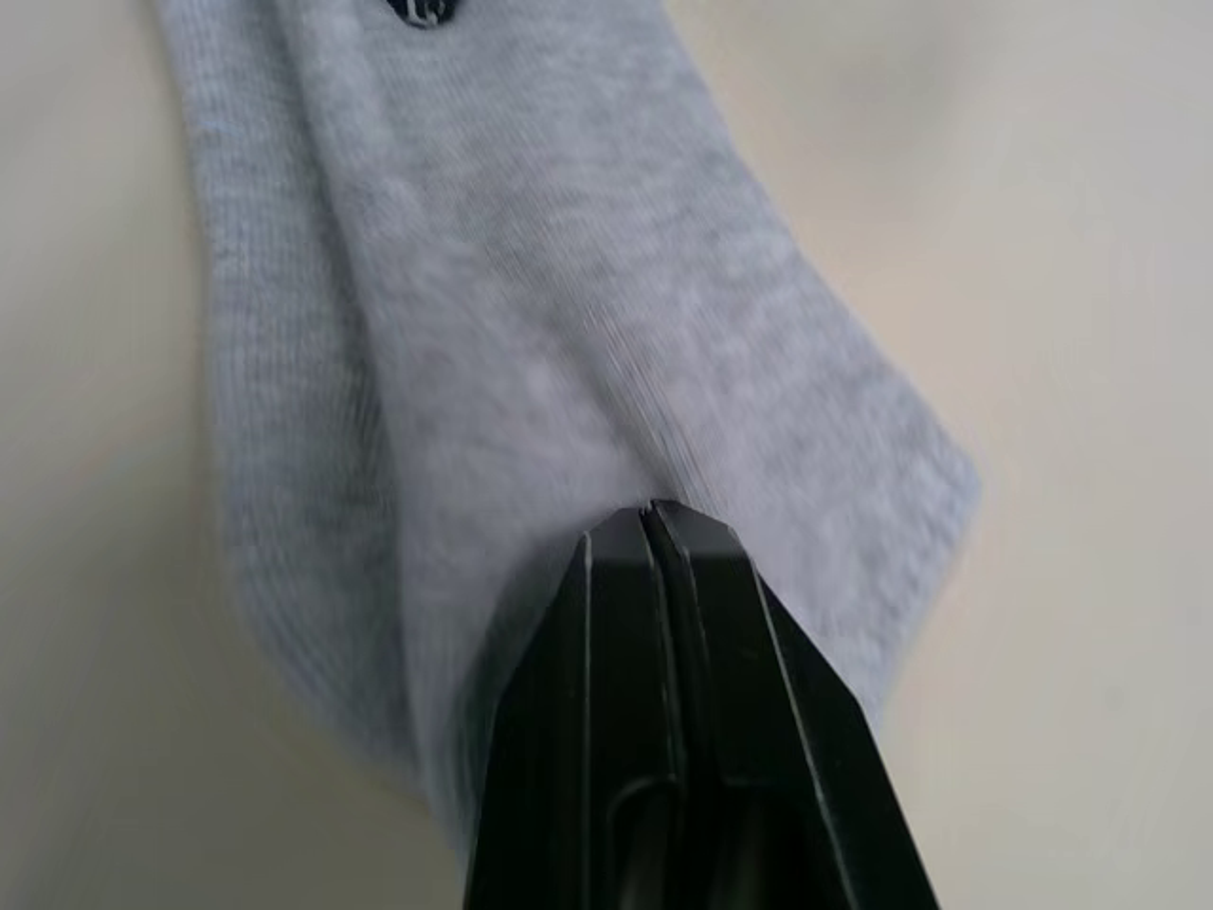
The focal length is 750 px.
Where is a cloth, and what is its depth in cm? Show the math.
Position in the image: (516, 304)
Opposite edges: (215, 436), (881, 358)
Apparent size = sqrt((881 - 215)^2 + (436 - 358)^2) = 671 px
True size ≈ 9.1 cm
Distance = focal length * true size / apparent size = 750 * 9.1 / 671 = 10.2 cm
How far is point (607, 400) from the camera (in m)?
0.094
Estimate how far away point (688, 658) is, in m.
0.062
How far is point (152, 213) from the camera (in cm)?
10.4
